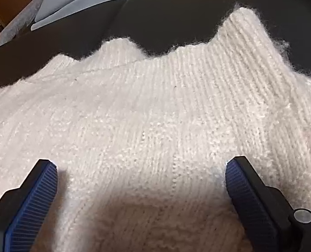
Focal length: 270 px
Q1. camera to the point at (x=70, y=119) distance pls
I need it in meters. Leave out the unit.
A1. 0.170

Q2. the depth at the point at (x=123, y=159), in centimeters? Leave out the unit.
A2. 13.5

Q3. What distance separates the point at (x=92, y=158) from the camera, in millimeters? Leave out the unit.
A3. 141

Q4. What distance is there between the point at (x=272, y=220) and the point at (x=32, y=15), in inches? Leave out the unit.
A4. 37.5

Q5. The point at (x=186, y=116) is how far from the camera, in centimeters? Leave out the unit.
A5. 14.4

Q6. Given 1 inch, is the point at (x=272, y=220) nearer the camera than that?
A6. no

